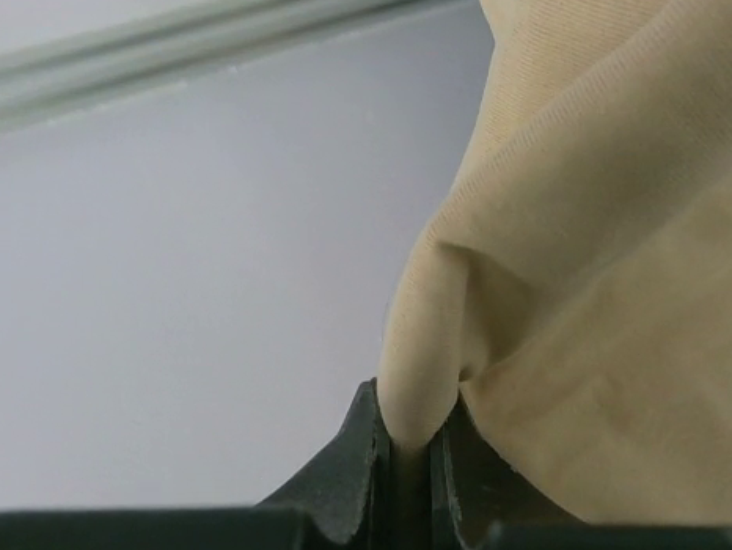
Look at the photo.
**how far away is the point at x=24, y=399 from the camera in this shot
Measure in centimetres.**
about 34.3 cm

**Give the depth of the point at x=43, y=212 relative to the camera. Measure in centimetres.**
about 38.1 cm

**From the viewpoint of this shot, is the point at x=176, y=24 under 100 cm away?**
yes

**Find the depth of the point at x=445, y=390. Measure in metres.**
about 0.111 m

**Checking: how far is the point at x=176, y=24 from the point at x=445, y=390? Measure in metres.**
about 0.373 m

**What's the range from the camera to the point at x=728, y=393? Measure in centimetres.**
about 18.3 cm

